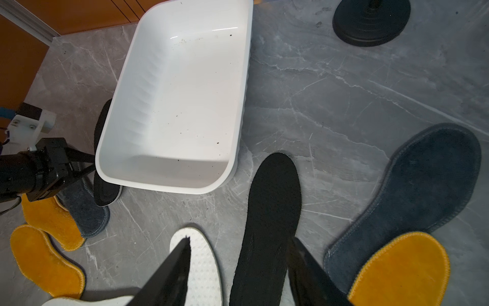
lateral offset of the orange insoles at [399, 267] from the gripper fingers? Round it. My estimate is 0.19 m right.
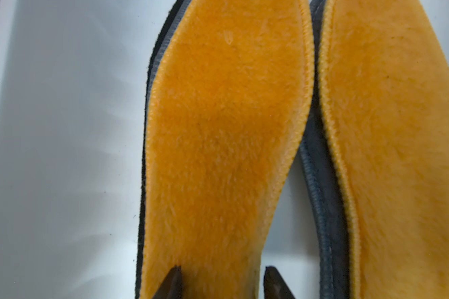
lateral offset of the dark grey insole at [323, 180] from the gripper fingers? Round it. My estimate is 0.05 m right.
